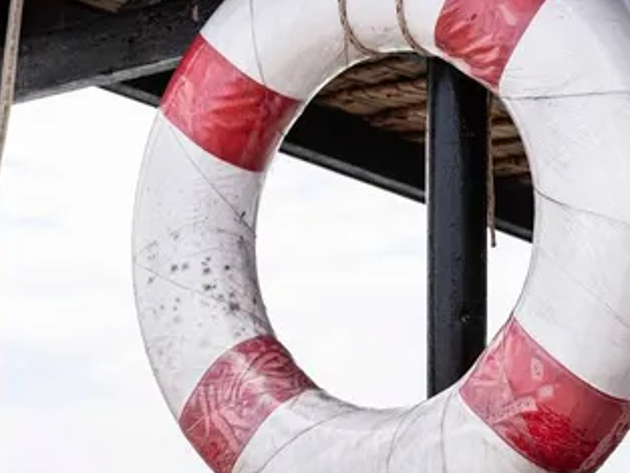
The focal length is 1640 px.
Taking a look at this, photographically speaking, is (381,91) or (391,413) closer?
(391,413)

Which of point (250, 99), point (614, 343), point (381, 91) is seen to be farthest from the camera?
point (381, 91)

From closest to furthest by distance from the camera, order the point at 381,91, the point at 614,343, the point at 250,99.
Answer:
the point at 614,343
the point at 250,99
the point at 381,91

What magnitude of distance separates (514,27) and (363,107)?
71.0 inches

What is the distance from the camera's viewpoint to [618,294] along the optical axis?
2.45 meters

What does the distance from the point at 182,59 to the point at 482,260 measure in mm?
795

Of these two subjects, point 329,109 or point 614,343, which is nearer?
point 614,343

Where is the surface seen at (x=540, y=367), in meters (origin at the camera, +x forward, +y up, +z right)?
(2.49, -0.20, 0.34)

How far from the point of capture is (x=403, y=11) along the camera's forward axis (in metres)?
2.71

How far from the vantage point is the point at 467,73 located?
8.81 ft

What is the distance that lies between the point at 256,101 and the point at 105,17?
0.86 m

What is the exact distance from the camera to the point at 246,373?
2.79 metres

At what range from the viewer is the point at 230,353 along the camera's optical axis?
2.81 metres

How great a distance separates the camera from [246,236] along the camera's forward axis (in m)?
2.94

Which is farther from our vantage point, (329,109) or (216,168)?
(329,109)

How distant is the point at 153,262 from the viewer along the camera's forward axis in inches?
115

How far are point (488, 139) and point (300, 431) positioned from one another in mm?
604

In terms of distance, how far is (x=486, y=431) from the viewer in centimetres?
253

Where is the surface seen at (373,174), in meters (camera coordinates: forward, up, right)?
(4.57, 0.17, 0.16)

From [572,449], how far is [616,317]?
0.71 feet

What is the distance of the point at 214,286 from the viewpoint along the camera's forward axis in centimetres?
286

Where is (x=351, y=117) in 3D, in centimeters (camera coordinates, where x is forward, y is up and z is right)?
(448, 32, 10)

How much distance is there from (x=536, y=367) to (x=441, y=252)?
0.36 metres
